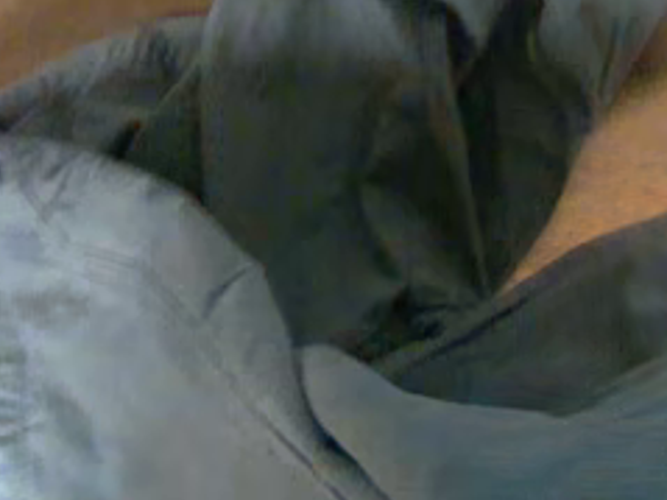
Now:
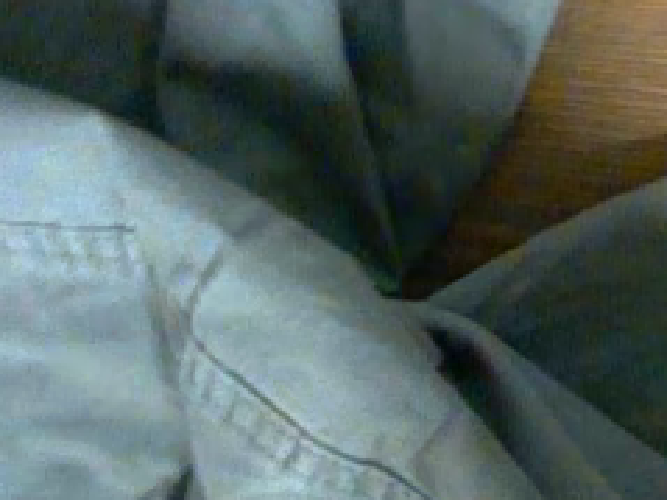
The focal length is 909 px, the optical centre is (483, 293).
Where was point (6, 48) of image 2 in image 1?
[282, 163]
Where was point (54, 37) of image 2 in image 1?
[308, 158]
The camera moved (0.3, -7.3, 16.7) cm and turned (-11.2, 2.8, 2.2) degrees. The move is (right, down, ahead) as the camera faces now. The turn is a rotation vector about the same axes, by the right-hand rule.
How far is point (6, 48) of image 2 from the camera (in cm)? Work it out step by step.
In image 1: (282, 163)
Lens distortion: small
With the camera's turn undone = (282, 163) rotated by (11.2, -2.8, -2.2) degrees = (215, -20)
Shift in x = 215 − 6 = 209 px
Pixels from centre = 215 − 483 = -268 px
Depth = (focal length × move right − pixels from centre × move ahead) ÷ shift = (909 × 0.3 − (-268) × 16.7) ÷ 209 = (272.7 − (-4475.6)) ÷ 209 = 4748.3 ÷ 209 = 22.7 cm
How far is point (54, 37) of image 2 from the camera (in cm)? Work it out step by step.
In image 1: (308, 158)
Lens distortion: small
With the camera's turn undone = (308, 158) rotated by (11.2, -2.8, -2.2) degrees = (242, -26)
Shift in x = 242 − 54 = 188 px
Pixels from centre = 242 − 483 = -241 px
Depth = (focal length × move right − pixels from centre × move ahead) ÷ shift = (909 × 0.3 − (-241) × 16.7) ÷ 188 = (272.7 − (-4024.7)) ÷ 188 = 4297.4 ÷ 188 = 22.9 cm
